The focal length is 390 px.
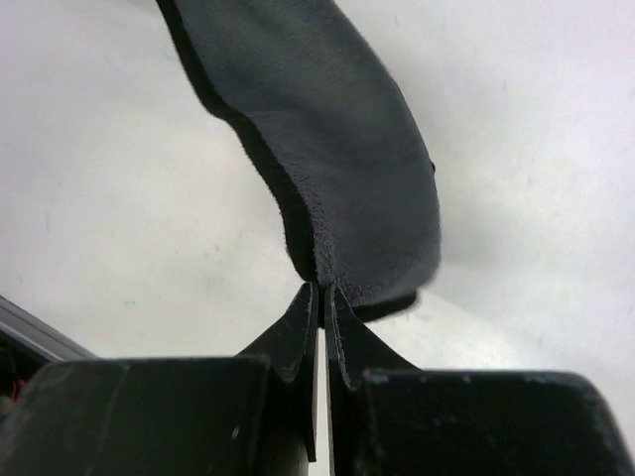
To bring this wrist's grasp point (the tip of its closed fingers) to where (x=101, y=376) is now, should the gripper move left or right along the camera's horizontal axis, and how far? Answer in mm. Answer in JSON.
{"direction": "left", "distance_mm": 18}

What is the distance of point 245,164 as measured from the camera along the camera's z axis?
39.0 centimetres

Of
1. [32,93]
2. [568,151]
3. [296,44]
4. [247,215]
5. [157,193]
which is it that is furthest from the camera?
[32,93]

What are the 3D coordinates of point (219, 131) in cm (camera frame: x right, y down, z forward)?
(-10.8, -11.5, 39.6)

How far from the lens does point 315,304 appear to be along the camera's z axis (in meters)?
0.12

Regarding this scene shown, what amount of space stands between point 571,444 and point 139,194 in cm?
46.3

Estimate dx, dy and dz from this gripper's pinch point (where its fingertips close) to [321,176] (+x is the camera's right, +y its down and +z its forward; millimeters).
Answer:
(0, -52, 47)

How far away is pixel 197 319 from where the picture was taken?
1.376ft

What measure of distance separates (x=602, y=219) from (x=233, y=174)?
1.085 feet

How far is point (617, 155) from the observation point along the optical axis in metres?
0.30

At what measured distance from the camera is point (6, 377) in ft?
1.52

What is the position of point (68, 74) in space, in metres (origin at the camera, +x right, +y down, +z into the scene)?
(-0.295, -0.195, 0.444)

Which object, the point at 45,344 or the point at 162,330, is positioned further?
the point at 45,344

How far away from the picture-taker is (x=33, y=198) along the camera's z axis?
1.550 feet

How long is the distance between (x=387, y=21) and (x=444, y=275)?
231mm

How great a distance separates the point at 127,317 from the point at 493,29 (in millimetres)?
469

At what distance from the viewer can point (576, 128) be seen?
0.31 meters

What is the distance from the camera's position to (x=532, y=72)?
12.40 inches

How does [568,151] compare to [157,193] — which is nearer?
[568,151]

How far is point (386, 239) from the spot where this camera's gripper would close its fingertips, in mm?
58

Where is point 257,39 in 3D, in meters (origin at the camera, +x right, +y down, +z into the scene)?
(-0.034, -0.104, 0.196)

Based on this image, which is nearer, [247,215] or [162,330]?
[247,215]

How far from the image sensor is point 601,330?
0.32m

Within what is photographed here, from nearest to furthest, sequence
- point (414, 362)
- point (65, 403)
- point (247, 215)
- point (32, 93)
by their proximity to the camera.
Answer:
point (65, 403)
point (414, 362)
point (247, 215)
point (32, 93)

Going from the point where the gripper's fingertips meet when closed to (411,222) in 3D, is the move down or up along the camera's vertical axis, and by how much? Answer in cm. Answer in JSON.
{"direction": "up", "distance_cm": 2.9}

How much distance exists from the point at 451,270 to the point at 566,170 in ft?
0.40

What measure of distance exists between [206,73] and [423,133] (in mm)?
203
